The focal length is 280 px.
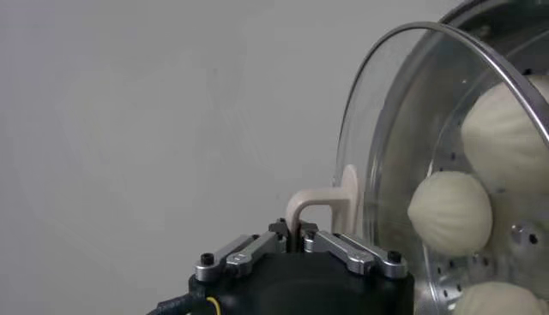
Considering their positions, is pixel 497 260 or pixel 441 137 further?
pixel 441 137

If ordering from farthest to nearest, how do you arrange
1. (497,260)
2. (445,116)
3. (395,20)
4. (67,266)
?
(67,266) > (395,20) > (445,116) > (497,260)

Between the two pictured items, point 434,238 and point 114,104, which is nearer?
point 434,238

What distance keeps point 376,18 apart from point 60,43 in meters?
0.58

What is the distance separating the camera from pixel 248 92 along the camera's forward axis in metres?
0.52

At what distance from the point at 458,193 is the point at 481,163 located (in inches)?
1.78

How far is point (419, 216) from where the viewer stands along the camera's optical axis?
260 millimetres

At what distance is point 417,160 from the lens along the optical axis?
1.028 feet

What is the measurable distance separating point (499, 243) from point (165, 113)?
51.8 centimetres

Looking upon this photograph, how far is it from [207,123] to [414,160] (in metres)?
0.36

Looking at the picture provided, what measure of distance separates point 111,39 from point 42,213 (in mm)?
365

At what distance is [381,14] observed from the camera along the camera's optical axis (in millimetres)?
508

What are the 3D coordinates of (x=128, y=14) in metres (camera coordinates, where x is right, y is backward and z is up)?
(-0.273, -0.512, 0.268)

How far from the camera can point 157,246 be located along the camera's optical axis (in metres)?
0.56

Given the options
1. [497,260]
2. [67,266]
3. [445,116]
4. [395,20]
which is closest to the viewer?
[497,260]

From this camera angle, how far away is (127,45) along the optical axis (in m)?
0.52

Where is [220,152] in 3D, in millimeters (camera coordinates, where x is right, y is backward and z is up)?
(-107, -536, 14)

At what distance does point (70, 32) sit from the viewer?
1.689 feet

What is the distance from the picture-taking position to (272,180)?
54.2cm

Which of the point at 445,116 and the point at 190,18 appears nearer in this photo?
the point at 445,116

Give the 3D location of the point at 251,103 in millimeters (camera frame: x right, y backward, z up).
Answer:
(-47, -525, 106)

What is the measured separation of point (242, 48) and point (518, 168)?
45.0 cm

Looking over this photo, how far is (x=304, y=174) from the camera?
54.1cm
